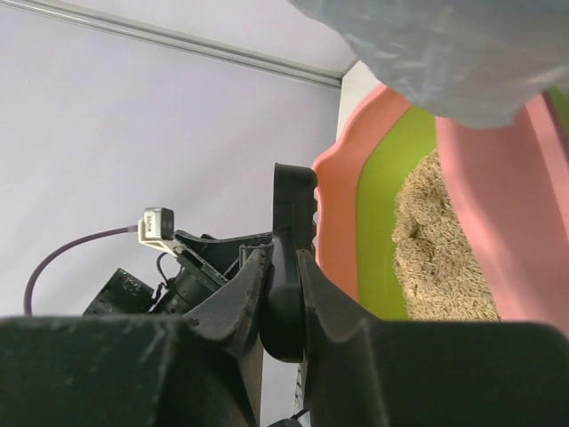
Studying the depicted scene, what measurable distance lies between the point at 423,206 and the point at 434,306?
0.365 feet

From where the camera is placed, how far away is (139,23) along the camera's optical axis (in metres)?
0.764

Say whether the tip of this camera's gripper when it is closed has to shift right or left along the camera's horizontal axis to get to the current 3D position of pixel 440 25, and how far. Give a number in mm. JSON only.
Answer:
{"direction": "right", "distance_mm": 43}

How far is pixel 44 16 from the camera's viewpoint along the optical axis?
0.732m

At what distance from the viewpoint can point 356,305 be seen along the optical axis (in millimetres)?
87

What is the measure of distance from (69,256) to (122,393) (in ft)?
2.723

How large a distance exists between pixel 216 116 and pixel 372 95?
55.8 cm

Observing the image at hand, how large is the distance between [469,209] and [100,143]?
2.520 feet

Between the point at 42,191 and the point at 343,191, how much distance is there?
2.100ft

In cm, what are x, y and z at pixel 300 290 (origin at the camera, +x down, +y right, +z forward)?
(2.3, 0.5, 10.6)

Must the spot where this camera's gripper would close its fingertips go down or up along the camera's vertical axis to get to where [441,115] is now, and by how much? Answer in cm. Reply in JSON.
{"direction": "up", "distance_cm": 5.2}

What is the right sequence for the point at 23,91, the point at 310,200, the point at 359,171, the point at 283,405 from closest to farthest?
the point at 310,200 < the point at 359,171 < the point at 23,91 < the point at 283,405

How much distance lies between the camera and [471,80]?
0.330ft

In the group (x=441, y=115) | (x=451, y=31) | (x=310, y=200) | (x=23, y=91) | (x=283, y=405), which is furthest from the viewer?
(x=283, y=405)

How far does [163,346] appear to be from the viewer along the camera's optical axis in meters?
0.033

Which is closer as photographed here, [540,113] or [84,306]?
[540,113]

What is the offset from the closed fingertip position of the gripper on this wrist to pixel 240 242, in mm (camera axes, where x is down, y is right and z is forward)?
(13, -51, 249)

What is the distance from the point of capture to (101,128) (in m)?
0.755

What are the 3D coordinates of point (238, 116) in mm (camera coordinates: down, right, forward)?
(-240, -114, 839)

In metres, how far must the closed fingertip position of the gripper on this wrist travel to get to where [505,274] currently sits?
0.133

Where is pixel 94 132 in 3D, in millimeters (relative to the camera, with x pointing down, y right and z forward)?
(-183, -418, 750)

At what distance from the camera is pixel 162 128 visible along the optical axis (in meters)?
0.789

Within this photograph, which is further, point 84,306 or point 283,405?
point 283,405

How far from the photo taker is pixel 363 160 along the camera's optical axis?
46.4cm

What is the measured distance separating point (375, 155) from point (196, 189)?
1.562 feet

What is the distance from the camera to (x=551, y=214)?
0.205 meters

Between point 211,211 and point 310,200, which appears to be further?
point 211,211
